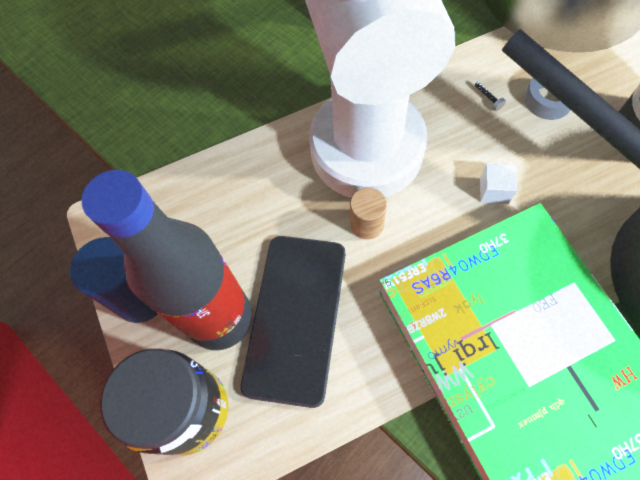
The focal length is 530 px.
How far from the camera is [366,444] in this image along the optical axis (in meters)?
1.065

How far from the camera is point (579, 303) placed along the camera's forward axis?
433mm

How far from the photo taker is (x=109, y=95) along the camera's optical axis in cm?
58.7

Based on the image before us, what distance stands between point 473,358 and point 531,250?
10.9 centimetres

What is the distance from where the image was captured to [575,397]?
404mm

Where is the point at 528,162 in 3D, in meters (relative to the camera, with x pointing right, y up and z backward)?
(0.207, 0.077, -0.523)

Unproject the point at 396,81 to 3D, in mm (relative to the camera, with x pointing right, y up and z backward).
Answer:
(54, 111, -373)

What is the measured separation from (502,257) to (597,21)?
277 millimetres

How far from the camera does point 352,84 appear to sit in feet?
1.194

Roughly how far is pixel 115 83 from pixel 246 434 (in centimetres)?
40.0

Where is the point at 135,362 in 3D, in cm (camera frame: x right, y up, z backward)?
(-12.7, -8.4, -37.2)

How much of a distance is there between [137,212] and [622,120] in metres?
0.369

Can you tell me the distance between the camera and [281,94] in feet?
1.886

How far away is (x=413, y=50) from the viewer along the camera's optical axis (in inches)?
13.72

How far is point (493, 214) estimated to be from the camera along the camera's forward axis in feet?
1.651

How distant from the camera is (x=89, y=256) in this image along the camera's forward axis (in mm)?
415
